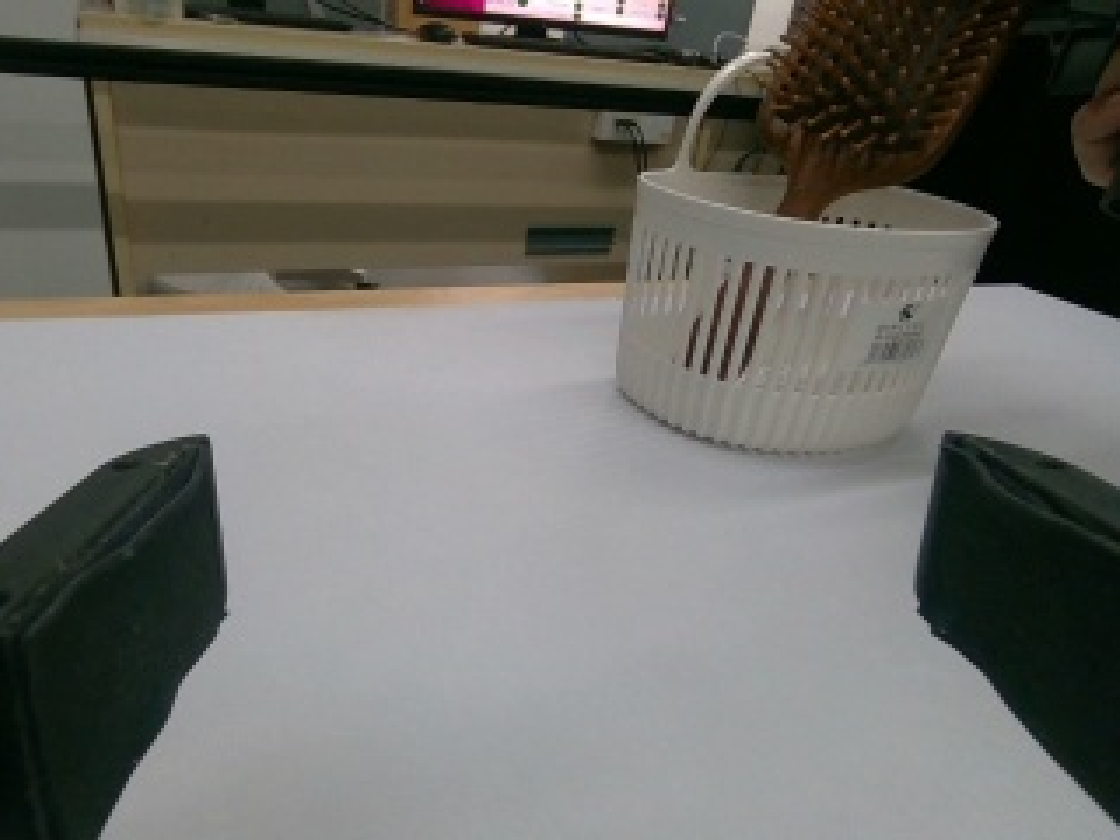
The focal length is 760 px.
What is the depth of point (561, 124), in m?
1.523
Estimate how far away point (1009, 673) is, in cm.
8.1
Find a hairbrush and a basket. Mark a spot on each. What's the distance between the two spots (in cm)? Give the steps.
Hairbrush: at (887, 61), depth ≈ 30.9 cm
Basket: at (789, 316), depth ≈ 29.6 cm
Offset across the image ≈ 11.6 cm
Depth offset = 30.9 − 29.6 = 1.3 cm
Straight-line distance = √(offset across the image² + depth offset²) = √(11.6² + 1.3²) = 11.7 cm
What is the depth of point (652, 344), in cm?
33.6
